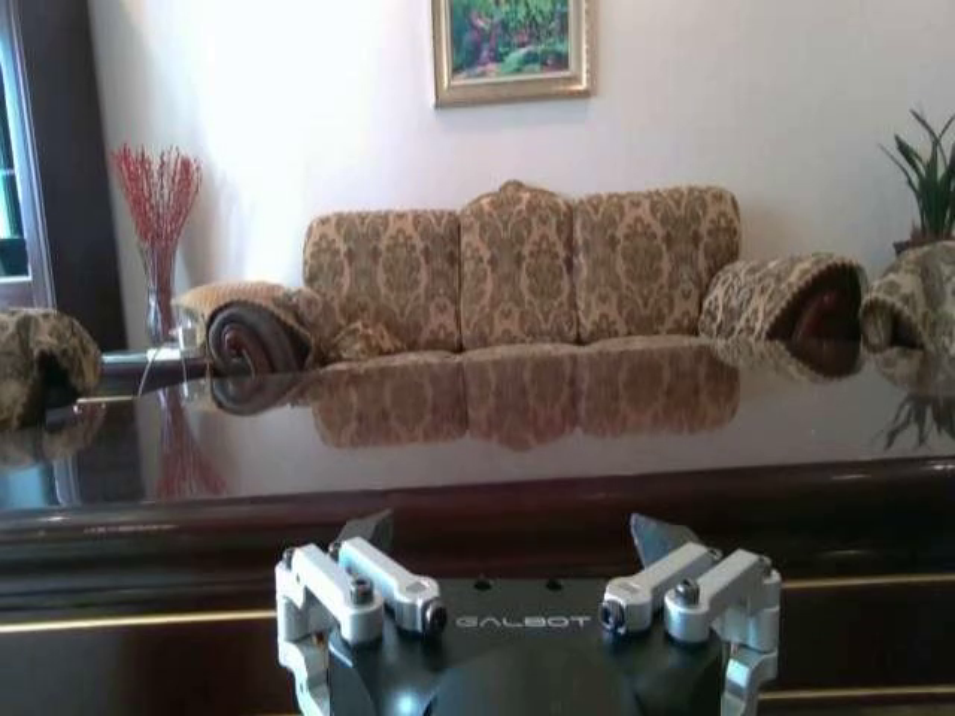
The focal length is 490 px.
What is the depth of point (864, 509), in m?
0.477
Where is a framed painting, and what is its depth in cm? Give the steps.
Pixel: (502, 51)
Edge pixels: (434, 53), (593, 53)
Size in pixels = 593 - 434 = 159 px
Real size ~ 81.0 cm
Depth = focal length * real size / size in pixels = 490 * 81.0 / 159 = 249.6 cm
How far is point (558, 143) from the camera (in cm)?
252.9
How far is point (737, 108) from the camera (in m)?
2.472
